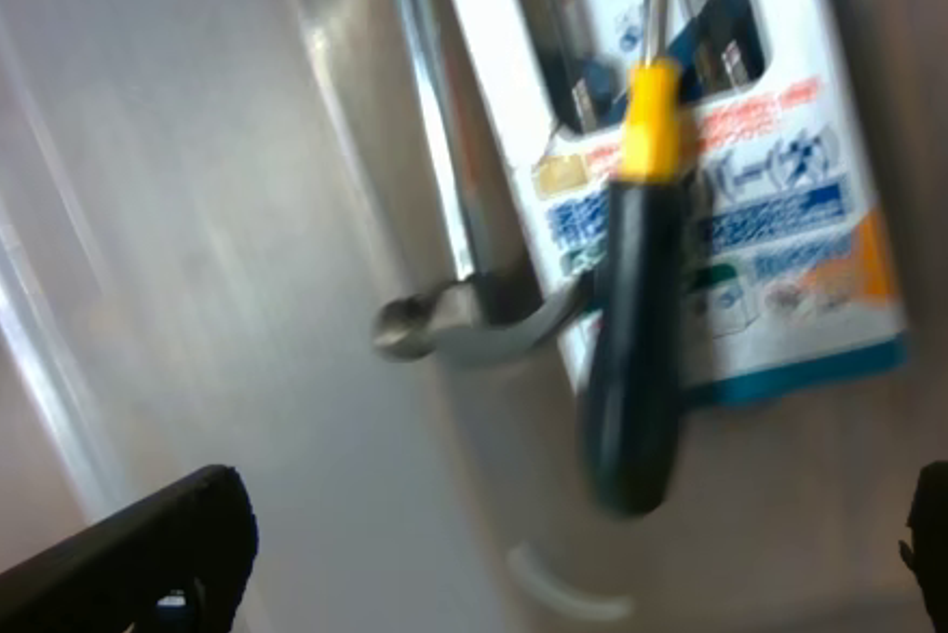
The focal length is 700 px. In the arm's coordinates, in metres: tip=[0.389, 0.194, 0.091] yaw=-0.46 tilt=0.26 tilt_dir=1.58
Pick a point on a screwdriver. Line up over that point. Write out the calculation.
Screwdriver: at (629, 409)
Spot straight below the gripper: (601, 372)
Error right in the picture ≈ 0.006 m
Error up in the picture ≈ -0.008 m
Picture right, in the arm's axes = (cos(yaw), sin(yaw)) = (cos(-0.46), sin(-0.46)) = (0.896, -0.444)
Picture up, in the arm's axes = (-sin(yaw), cos(yaw)) = (0.444, 0.896)
Move = error right × picture right + error up × picture up = 0.006 × (0.896, -0.444) + (-0.008) × (0.444, 0.896) = (0.002, -0.010) m
Target = tip + move = (0.389, 0.194) + (0.002, -0.010) = (0.391, 0.184) m
Distance to move = √(0.002² + (-0.010)²) = 0.010 m
Lined up before moving (within 0.02 m)? 0.010 < 0.02, so yes
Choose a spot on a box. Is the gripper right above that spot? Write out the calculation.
Box: at (793, 299)
Spot straight below the gripper: (601, 372)
Error right in the picture ≈ 0.042 m
Error up in the picture ≈ 0.015 m
Picture right, in the arm's axes = (cos(yaw), sin(yaw)) = (cos(-0.46), sin(-0.46)) = (0.896, -0.444)
Picture up, in the arm's axes = (-sin(yaw), cos(yaw)) = (0.444, 0.896)
Move = error right × picture right + error up × picture up = 0.042 × (0.896, -0.444) + 0.015 × (0.444, 0.896) = (0.044, -0.005) m
Target = tip + move = (0.389, 0.194) + (0.044, -0.005) = (0.433, 0.189) m
Distance to move = √(0.044² + (-0.005)²) = 0.044 m
Lined up (within 0.02 m)? 0.044 ≥ 0.02, so no
